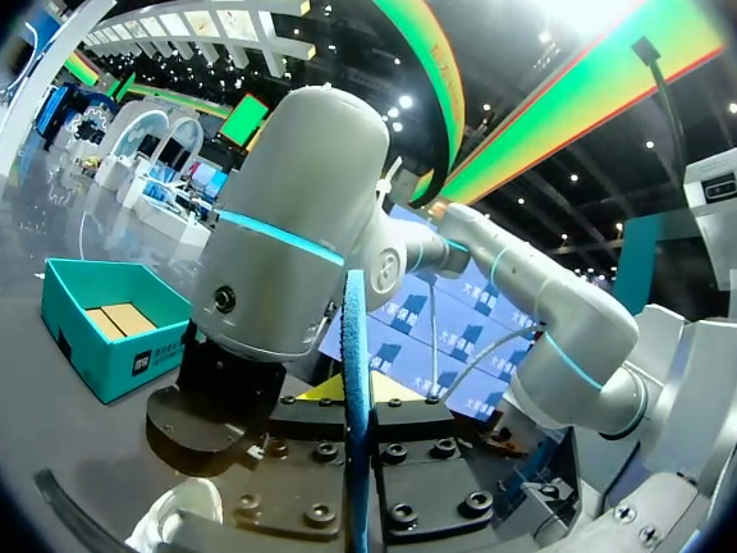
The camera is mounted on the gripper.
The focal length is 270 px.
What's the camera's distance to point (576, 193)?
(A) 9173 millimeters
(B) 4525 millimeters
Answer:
(B) 4525 millimeters
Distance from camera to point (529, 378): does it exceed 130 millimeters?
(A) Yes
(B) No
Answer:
(A) Yes
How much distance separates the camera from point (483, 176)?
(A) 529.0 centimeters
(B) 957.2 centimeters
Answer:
(A) 529.0 centimeters
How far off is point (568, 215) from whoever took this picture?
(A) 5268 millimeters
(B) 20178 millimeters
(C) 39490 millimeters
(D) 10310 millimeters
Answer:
(A) 5268 millimeters
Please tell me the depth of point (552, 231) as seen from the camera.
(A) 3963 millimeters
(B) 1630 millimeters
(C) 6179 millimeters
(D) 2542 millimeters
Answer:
(C) 6179 millimeters
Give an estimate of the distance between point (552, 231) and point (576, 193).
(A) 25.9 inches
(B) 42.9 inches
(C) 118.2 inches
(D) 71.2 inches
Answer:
(D) 71.2 inches
